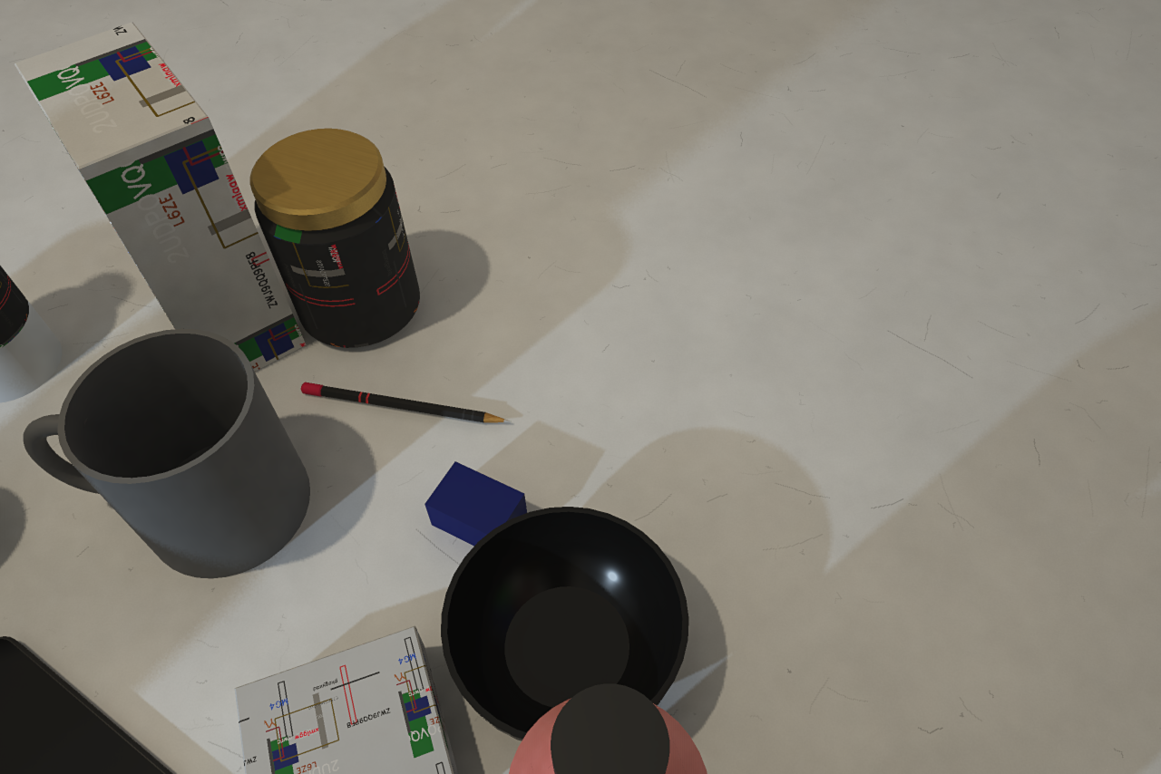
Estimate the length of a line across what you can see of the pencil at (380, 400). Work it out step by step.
Physical span ≈ 12.9 cm
Edge pixels: (301, 387), (509, 422)
Span in the image = √((509 - 301)² + (422 - 387)²) = 211 px
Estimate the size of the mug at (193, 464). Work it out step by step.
Physical span ≈ 13.0 cm
Edge pixels: (96, 361), (276, 552)
Span in the image = √((276 - 96)² + (552 - 361)²) = 262 px
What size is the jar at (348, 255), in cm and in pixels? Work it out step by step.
Physical span ≈ 12.9 cm
Edge pixels: (297, 133), (383, 339)
Span in the image = √((383 - 297)² + (339 - 133)²) = 223 px
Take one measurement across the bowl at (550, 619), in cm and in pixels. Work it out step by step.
Physical span ≈ 11.4 cm
Edge pixels: (442, 648), (681, 585)
Span in the image = √((681 - 442)² + (648 - 585)²) = 247 px
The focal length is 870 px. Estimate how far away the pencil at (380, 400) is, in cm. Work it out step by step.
Distance = focal length × physical span / span in the image = 870 × 12.9 / 211 = 53.2 cm
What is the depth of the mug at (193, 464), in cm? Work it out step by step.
Distance = focal length × physical span / span in the image = 870 × 13.0 / 262 = 43.2 cm
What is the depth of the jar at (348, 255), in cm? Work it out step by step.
Distance = focal length × physical span / span in the image = 870 × 12.9 / 223 = 50.3 cm
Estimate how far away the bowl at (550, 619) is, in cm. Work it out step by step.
Distance = focal length × physical span / span in the image = 870 × 11.4 / 247 = 40.2 cm
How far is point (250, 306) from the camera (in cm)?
50.6
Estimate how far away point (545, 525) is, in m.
0.439
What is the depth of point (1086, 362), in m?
0.536
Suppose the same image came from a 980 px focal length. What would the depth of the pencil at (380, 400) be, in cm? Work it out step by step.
Distance = focal length × physical span / span in the image = 980 × 12.9 / 211 = 59.9 cm
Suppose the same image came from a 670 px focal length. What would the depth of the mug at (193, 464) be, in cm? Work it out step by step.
Distance = focal length × physical span / span in the image = 670 × 13.0 / 262 = 33.2 cm
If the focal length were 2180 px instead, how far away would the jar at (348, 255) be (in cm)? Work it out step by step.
Distance = focal length × physical span / span in the image = 2180 × 12.9 / 223 = 126.1 cm
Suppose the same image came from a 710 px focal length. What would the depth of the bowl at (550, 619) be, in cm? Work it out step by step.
Distance = focal length × physical span / span in the image = 710 × 11.4 / 247 = 32.8 cm
